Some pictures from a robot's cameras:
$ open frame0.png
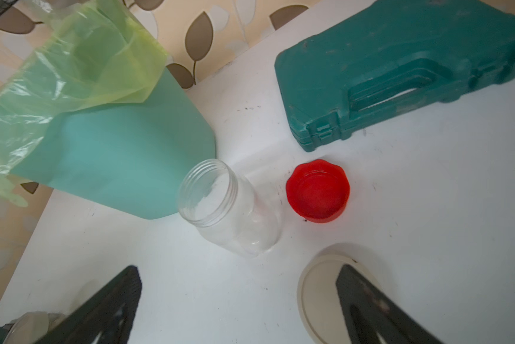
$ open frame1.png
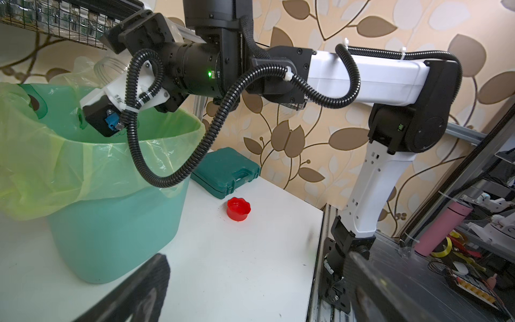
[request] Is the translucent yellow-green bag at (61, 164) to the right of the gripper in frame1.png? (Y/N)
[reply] N
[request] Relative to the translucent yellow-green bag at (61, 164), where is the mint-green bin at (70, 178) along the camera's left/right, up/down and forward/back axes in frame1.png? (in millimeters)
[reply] 3 mm right, 14 mm down and 6 mm forward
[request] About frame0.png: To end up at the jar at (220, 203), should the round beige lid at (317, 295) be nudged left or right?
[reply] left
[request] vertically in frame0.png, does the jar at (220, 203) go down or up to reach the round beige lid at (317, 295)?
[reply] down
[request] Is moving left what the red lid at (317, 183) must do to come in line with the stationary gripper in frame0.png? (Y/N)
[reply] Y
